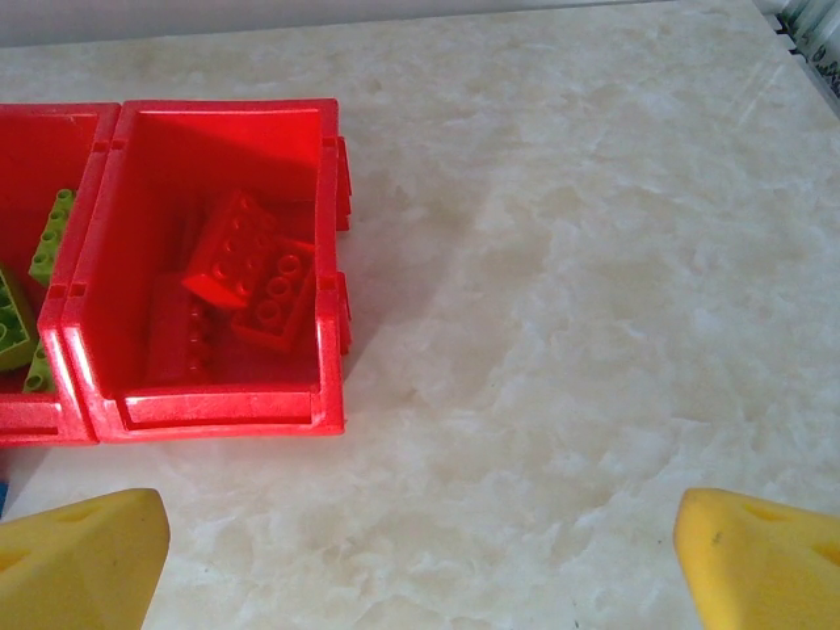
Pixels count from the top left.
**Question:** If the photo were rotated 90 degrees clockwise, which would be further left: the red studded plastic brick seen at (234, 246) or the lime green brick seen at (40, 381)?
**Answer:** The lime green brick.

**Question:** If the red studded plastic brick seen at (234, 246) stays put and the lime green lego seen at (45, 256) is nudged so they touch, which way is the lime green lego seen at (45, 256) nudged, right or left, as the camera sees it?
**Answer:** Right.

**Question:** A curtain drawn sideways across the camera's view hides the red studded plastic brick seen at (234, 246) sooner than the lime green lego seen at (45, 256). Was it drawn from the right or left?
**Answer:** Right.

